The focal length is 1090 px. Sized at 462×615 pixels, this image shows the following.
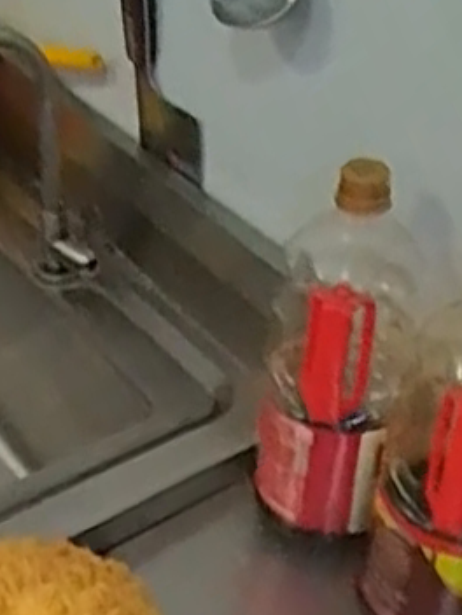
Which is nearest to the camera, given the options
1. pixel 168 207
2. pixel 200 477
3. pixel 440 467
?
pixel 440 467

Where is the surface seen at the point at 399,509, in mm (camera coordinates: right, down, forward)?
(107, 127, 694)

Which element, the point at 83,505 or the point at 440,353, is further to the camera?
the point at 83,505

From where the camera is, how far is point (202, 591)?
90.2cm

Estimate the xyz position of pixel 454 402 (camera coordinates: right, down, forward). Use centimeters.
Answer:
(13.1, 5.6, 63.9)

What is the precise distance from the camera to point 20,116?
1.091 metres

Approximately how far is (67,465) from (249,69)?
1.110 ft

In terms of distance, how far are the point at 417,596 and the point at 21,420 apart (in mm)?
729

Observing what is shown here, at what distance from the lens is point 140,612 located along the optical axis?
1.958ft

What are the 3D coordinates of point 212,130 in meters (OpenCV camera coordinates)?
(-0.016, -0.157, 0.963)

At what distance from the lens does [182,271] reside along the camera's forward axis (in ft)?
3.567

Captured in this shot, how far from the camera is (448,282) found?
2.298 feet

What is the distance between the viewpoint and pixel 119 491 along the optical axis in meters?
0.842

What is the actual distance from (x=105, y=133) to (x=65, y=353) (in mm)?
344

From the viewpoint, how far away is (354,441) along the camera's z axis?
752 mm

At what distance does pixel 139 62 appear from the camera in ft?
3.181

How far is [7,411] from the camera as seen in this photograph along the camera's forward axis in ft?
4.415

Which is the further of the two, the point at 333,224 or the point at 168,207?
the point at 168,207

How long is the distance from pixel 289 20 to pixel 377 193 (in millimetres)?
162

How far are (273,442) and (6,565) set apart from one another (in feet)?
0.803

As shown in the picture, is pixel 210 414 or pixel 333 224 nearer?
pixel 333 224

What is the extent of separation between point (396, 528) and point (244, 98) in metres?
0.374

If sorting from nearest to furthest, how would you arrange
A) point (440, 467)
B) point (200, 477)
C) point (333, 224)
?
point (440, 467), point (333, 224), point (200, 477)
